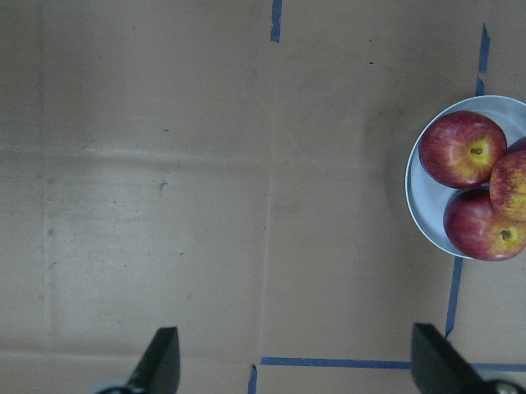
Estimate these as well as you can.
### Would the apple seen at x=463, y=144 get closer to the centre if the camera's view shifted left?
no

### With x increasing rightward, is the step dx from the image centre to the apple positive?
yes

